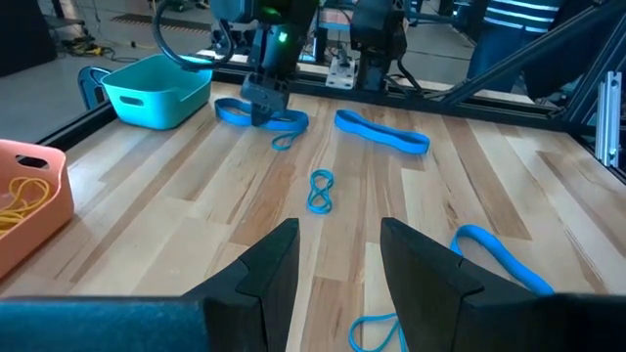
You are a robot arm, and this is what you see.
(1) Lateral offset direction of the orange basket near 26,235 relative to the TCP: left or right?
Options: left | right
Solution: left
(2) In the direction the gripper is pointing, how far off is the teal basket near 157,93?
Options: 66.2 centimeters | 141.3 centimeters | 31.0 centimeters | 14.5 centimeters
Solution: 31.0 centimeters
(3) Across and up/down, how far is the teal basket near 157,93 from where the TCP is pointing?
Options: 20.8 centimeters to the right, then 2.1 centimeters down | 20.8 centimeters to the left, then 2.1 centimeters up | 20.8 centimeters to the left, then 2.1 centimeters down | 20.8 centimeters to the right, then 2.1 centimeters up
Solution: 20.8 centimeters to the left, then 2.1 centimeters up
(4) In the wrist cam, what up/down offset separates the end effector's pointing axis from the orange basket near 26,235?
Options: 6.9 centimeters up | 6.9 centimeters down
Solution: 6.9 centimeters down
(5) How much more forward travel do the fingers need to be level with the orange basket near 26,235?
Options: 2.9 centimeters | 11.6 centimeters | 5.8 centimeters
Solution: 11.6 centimeters
